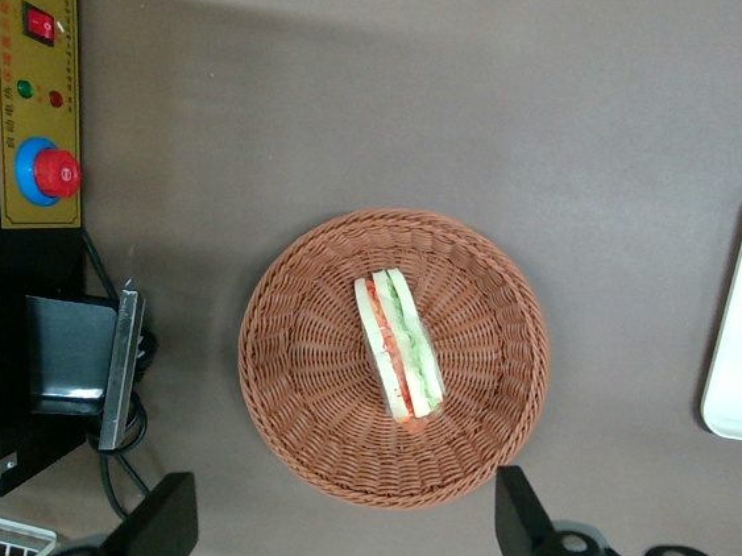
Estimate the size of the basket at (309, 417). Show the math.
Actual size ~ 29.1 cm
Opposite edges: (239, 359), (548, 359)
Size in the image = 548 - 239 = 309 px
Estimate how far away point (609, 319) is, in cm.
52.9
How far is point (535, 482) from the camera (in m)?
0.559
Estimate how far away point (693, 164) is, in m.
0.503
